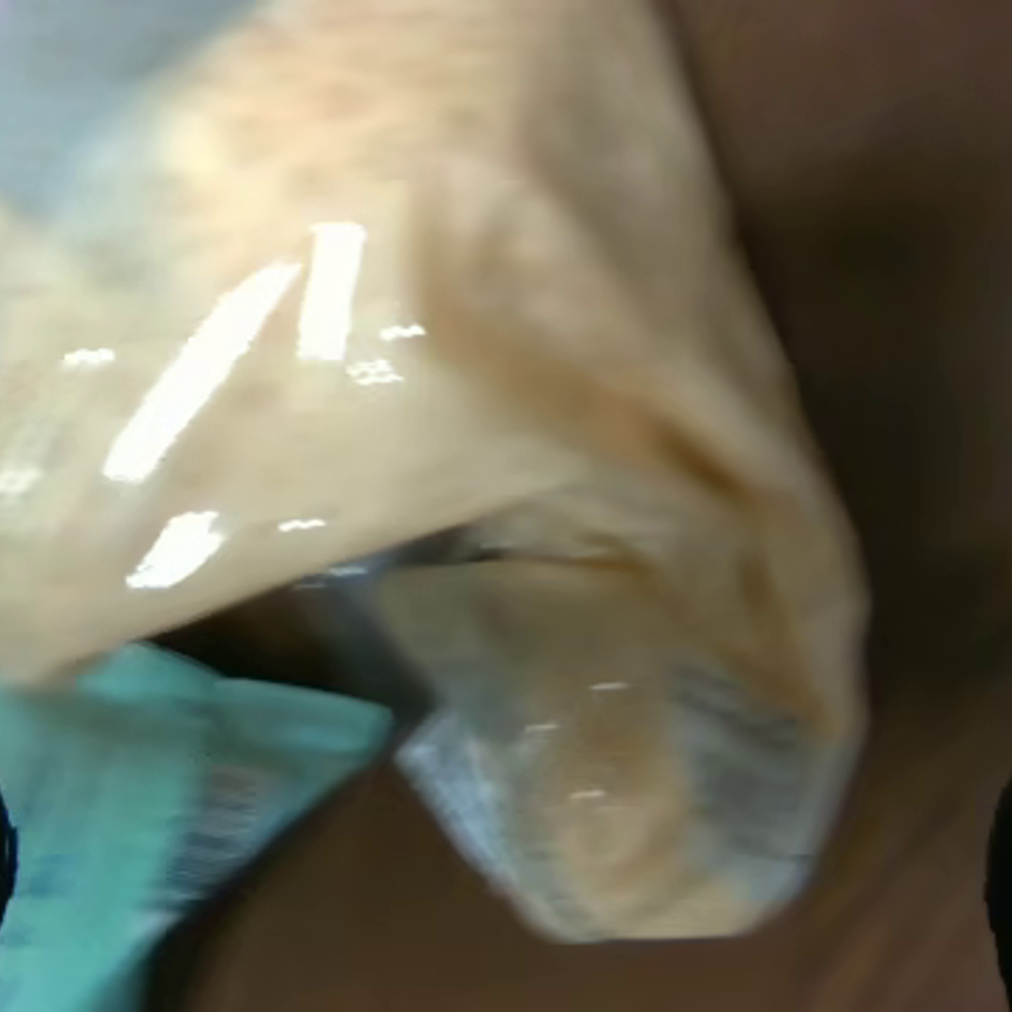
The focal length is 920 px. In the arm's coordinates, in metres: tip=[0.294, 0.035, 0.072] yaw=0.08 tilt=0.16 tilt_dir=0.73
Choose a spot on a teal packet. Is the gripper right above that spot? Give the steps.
Teal packet: pixel (158, 763)
Spot straight below the gripper: (382, 547)
Error right in the image ≈ -0.037 m
Error up in the image ≈ -0.024 m
Image right, in the arm's axes = (cos(yaw), sin(yaw)) = (cos(0.08), sin(0.08)) = (0.997, 0.080)
Image up, in the arm's axes = (-sin(yaw), cos(yaw)) = (-0.080, 0.997)
Move = error right × image right + error up × image up = -0.037 × (0.997, 0.080) + (-0.024) × (-0.080, 0.997) = (-0.035, -0.027) m
Target = tip + move = (0.294, 0.035) + (-0.035, -0.027) = (0.259, 0.008) m
Length of the move = √((-0.035)² + (-0.027)²) = 0.044 m
Lined up (within 0.02 m)? 0.044 ≥ 0.02, so no
